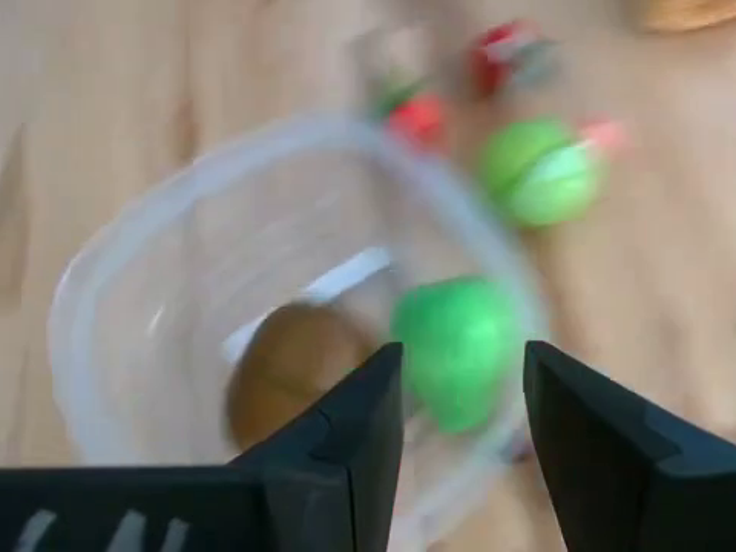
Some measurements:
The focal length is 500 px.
How much extra depth does the spot at x=74, y=37 have over the spot at x=561, y=341? Answer: about 4.1 inches
Estimate the distance between the camera and the spot at x=545, y=232. Answer: about 9.1 inches
distance from camera to the spot at x=243, y=60? Answer: about 11.6 inches
The spot at x=335, y=451: less than 4 inches from camera? Return a boolean. Answer: true
Camera distance of the spot at x=180, y=285? Answer: about 9.9 inches
Give me the direct distance from the spot at x=448, y=468 to the spot at x=545, y=232. Answer: about 4.6 inches
Find the depth of the spot at x=448, y=468. Answer: about 8.1 inches
Estimate how far the spot at x=180, y=285 lies from the spot at x=561, y=341 in the physical scene. Answer: about 7.2 inches
